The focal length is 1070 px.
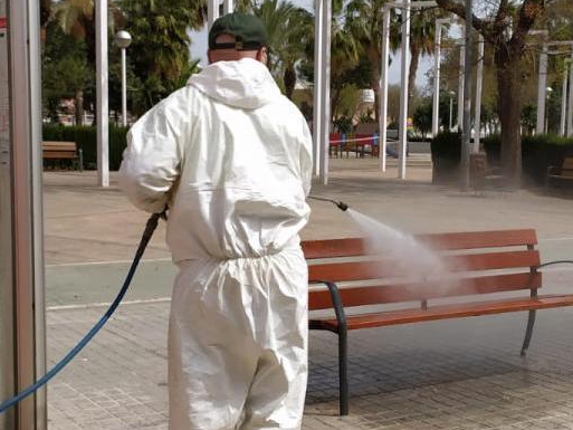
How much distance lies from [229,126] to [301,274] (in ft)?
1.80

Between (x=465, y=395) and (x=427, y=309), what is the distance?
0.54 m

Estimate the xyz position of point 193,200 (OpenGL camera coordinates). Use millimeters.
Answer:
(-298, 46, -3470)

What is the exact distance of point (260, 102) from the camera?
3.60 meters

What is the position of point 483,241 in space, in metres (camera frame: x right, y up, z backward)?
(1.23, -0.17, -6.64)

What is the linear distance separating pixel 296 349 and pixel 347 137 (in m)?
59.3

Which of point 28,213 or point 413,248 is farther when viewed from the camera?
point 413,248

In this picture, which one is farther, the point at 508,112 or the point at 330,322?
the point at 508,112

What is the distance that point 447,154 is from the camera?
92.0ft

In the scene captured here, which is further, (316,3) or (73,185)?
(316,3)

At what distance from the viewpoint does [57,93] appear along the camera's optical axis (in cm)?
6042

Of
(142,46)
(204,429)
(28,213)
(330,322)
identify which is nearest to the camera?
(204,429)

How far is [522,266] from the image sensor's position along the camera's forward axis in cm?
674

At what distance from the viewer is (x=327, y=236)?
1354 cm

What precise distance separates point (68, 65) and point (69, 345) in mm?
54770

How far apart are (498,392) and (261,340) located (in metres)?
3.06

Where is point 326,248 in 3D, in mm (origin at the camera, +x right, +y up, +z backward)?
(224, -186, -5911)

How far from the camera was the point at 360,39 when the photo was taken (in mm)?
60750

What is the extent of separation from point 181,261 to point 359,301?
2.56m

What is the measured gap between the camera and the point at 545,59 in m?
32.2

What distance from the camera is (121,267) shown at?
1074 centimetres

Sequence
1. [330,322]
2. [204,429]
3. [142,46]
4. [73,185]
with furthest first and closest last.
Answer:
[142,46] > [73,185] > [330,322] > [204,429]

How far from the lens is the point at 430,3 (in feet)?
87.0
